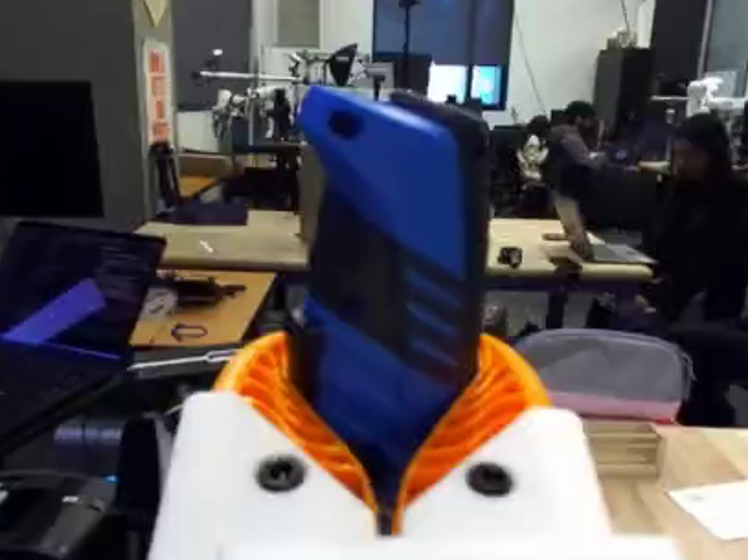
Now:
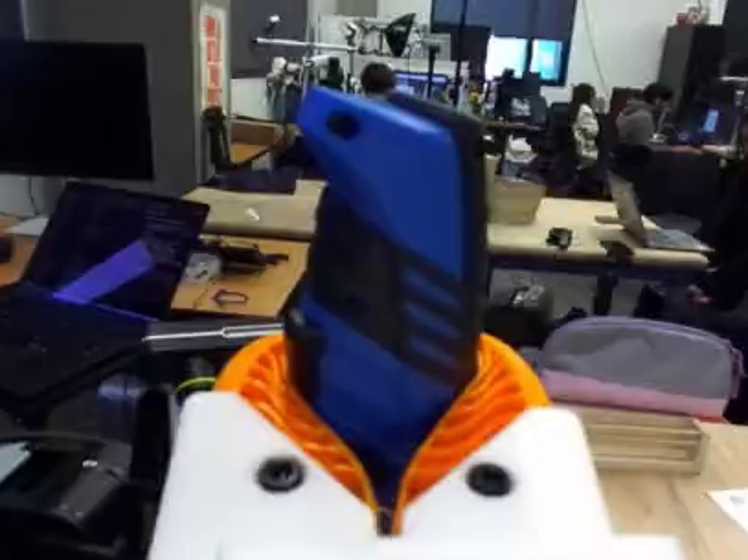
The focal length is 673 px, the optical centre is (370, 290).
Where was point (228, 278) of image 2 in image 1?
[185, 311]
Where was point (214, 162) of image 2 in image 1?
[163, 196]
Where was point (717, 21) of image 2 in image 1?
[645, 44]
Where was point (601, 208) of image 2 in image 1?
[549, 226]
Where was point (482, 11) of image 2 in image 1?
[422, 40]
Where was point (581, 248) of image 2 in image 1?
[532, 266]
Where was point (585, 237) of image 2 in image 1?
[534, 255]
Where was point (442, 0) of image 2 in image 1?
[382, 31]
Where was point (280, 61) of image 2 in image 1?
[225, 94]
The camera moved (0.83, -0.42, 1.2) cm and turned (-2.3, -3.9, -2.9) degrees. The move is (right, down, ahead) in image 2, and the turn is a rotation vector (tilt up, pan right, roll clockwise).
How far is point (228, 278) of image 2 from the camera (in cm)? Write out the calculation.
In image 1: (185, 311)
Lens distortion: small
Without the rotation = (185, 311) rotated by (2.3, 3.9, 2.9) degrees = (233, 276)
Disparity in x = 233 − 228 = 5 px, too small to triangulate
Depth ≈ 150.3 cm
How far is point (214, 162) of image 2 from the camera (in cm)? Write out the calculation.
In image 1: (163, 196)
Lens distortion: small
Without the rotation = (163, 196) rotated by (2.3, 3.9, 2.9) degrees = (217, 161)
Disparity in x = 217 − 214 = 3 px, too small to triangulate
Depth ≈ 285.2 cm
